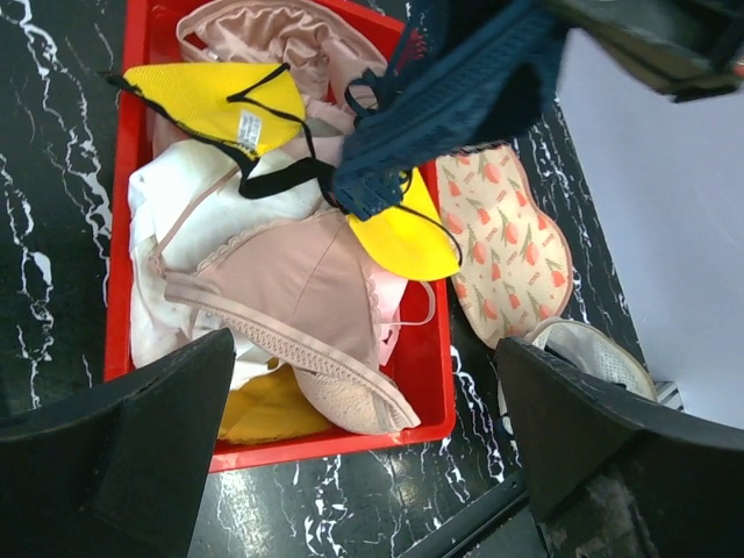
Please tell me the depth of the bra at column 287, row 284 as seen from the camera. A rough figure will do. 14 inches
right shift needed to reach the bra at column 287, row 284? No
